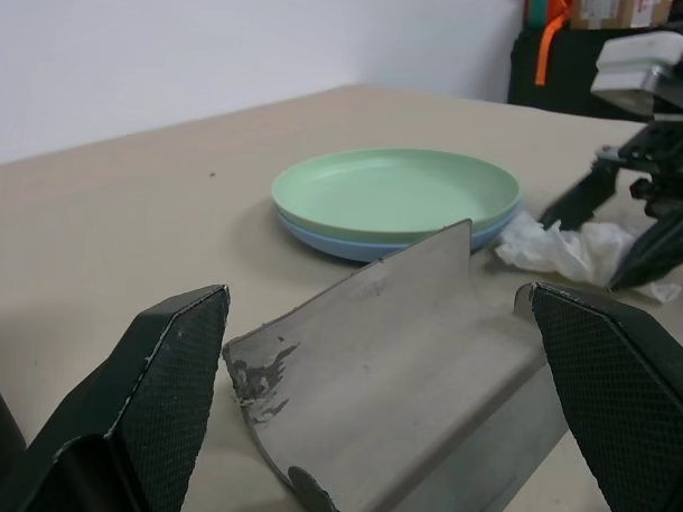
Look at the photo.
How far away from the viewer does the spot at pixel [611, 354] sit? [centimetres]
7.2 centimetres
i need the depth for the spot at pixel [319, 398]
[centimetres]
20.2 centimetres
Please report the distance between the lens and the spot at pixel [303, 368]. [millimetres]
192 millimetres
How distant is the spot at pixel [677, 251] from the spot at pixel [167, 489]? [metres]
0.247 metres
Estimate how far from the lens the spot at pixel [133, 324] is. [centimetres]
7.4 centimetres
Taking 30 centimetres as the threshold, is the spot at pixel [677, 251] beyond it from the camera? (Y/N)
N
